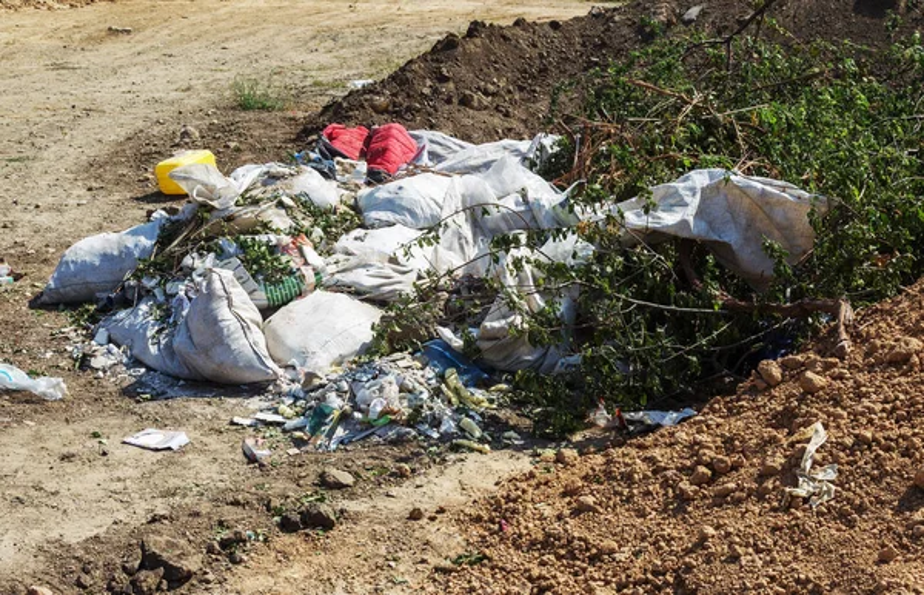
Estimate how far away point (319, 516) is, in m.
4.66
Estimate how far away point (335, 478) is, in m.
4.98
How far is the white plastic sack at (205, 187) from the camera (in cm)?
660.5
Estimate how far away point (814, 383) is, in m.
4.68
